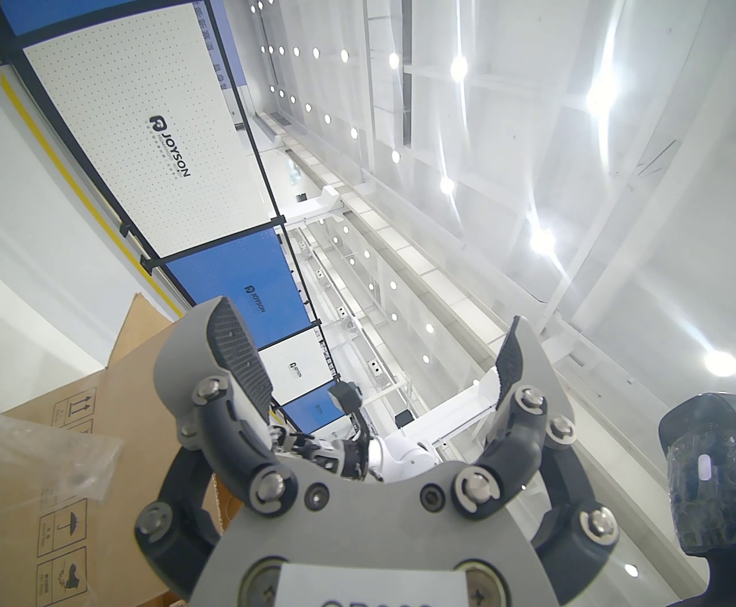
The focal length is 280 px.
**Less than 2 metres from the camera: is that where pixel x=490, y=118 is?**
no

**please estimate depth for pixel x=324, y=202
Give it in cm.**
1036.7

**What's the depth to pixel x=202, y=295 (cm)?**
259.4

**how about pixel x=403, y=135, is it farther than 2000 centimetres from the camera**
no

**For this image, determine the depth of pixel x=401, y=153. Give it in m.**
8.559

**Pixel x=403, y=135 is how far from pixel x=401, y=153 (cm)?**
50.8

